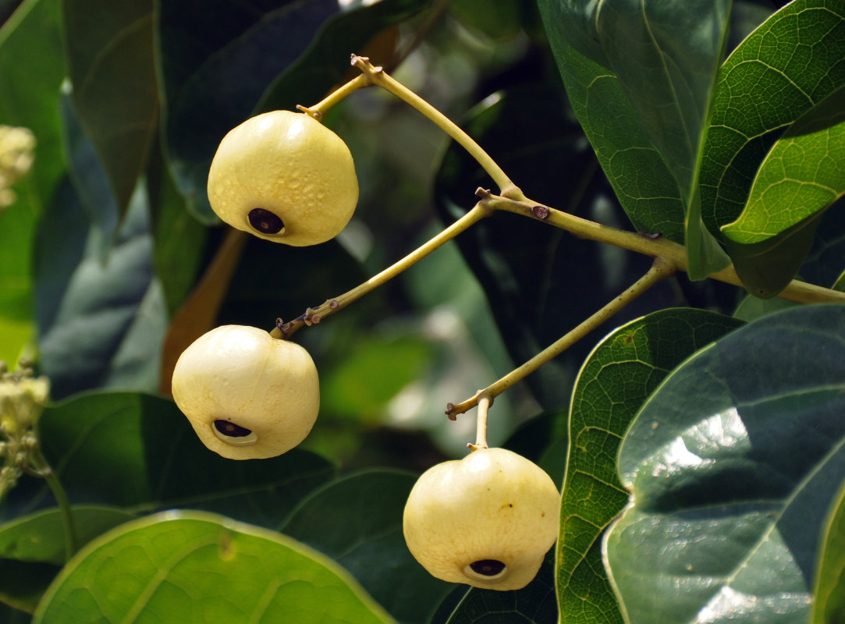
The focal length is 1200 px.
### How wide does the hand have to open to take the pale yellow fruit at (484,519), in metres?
0.035

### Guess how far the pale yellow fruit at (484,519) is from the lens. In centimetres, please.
26.4

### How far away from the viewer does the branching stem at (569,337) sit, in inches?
10.7

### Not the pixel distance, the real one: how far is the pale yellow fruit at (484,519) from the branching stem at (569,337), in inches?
1.8

